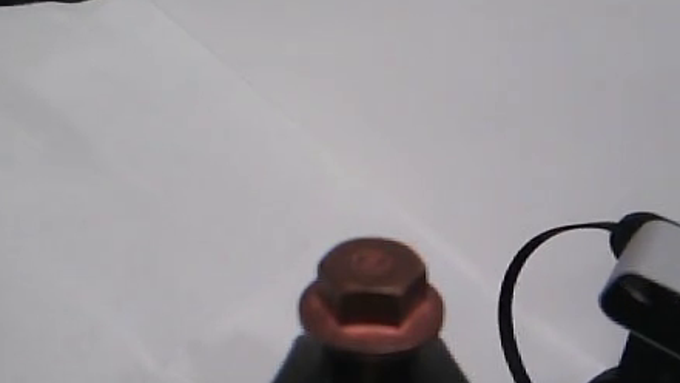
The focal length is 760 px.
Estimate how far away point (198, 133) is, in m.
0.62
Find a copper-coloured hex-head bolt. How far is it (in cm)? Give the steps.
Pixel: (370, 303)
Opposite edges: (302, 296), (438, 296)
Apparent size = 438 - 302 = 136 px
Actual size ≈ 1.8 cm
Distance from the camera = focal length × actual size / apparent size = 760 × 1.8 / 136 = 10.1 cm
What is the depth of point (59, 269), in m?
0.41
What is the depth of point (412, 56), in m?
0.68
